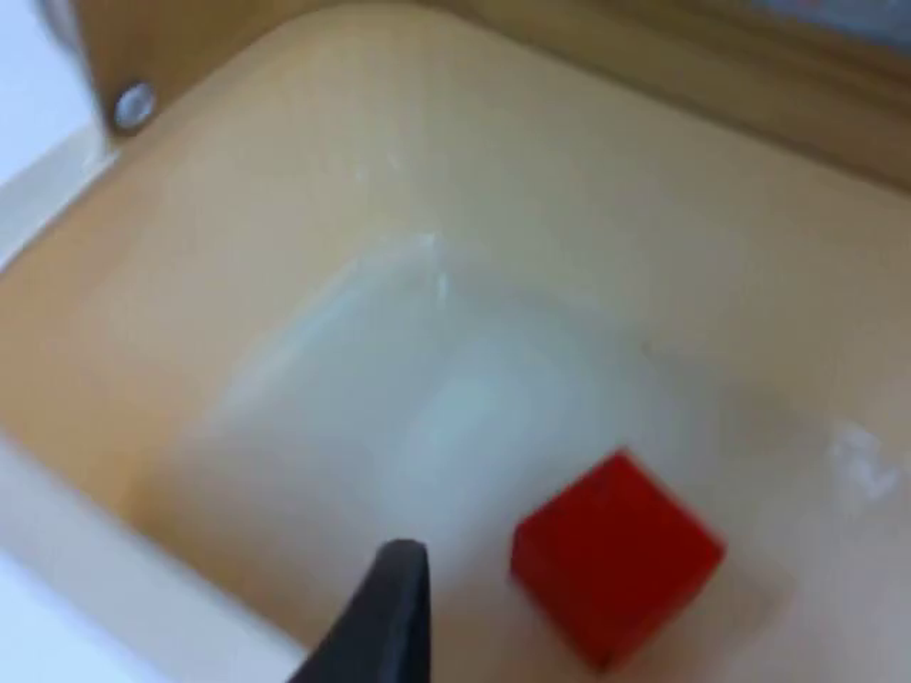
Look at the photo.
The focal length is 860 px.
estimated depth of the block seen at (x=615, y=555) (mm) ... 277
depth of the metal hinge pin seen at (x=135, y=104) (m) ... 0.27
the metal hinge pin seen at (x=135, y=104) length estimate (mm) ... 17
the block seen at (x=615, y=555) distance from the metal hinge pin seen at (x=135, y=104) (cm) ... 21
